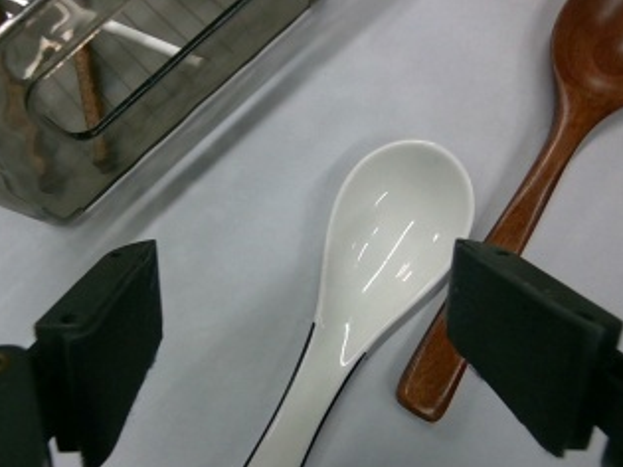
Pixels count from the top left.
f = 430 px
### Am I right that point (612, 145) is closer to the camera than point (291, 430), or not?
No.

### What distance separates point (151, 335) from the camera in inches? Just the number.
3.5

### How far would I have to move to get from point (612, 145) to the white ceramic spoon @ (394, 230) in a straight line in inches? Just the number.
3.3

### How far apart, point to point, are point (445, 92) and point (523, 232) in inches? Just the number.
2.3

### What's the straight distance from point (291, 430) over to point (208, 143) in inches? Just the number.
4.2

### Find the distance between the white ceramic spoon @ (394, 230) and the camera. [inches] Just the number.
5.6

